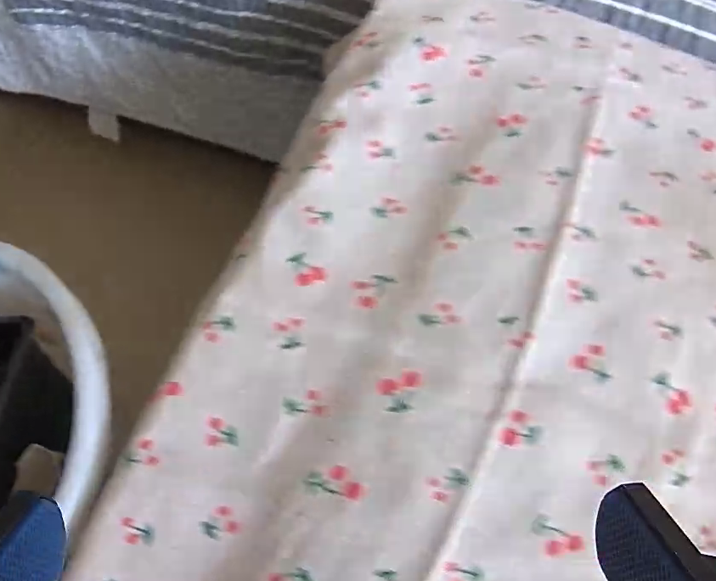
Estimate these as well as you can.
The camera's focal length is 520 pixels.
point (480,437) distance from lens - 0.212m
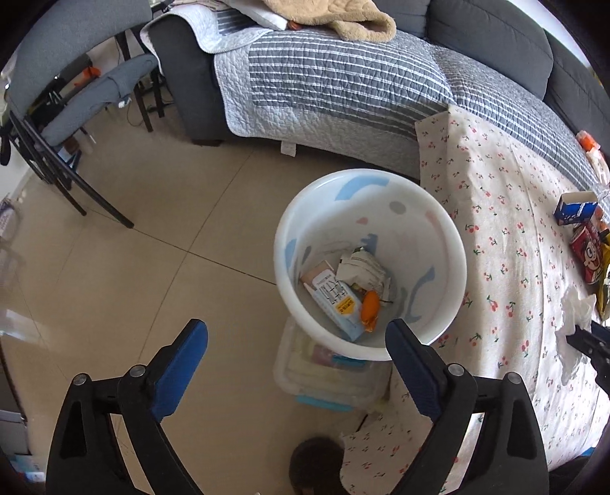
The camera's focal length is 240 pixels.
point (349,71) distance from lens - 0.351m
